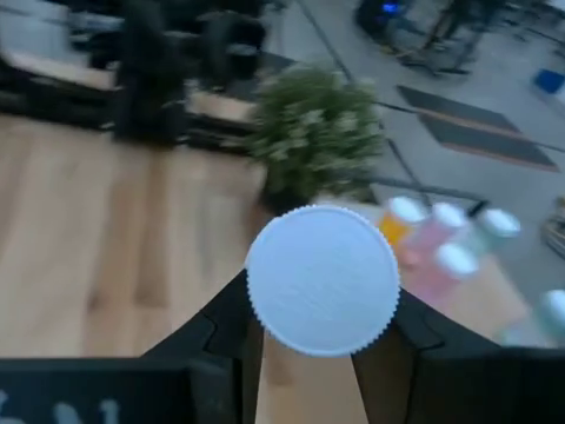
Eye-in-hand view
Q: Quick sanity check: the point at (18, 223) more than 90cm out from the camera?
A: No.
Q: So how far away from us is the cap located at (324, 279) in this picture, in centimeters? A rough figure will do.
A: 7cm.
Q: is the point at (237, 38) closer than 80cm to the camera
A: Yes.
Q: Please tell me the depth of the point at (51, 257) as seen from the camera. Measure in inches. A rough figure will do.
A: 15in.
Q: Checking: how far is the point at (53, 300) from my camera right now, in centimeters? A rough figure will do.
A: 35cm.
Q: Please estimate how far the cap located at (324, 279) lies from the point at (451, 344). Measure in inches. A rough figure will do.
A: 1in.
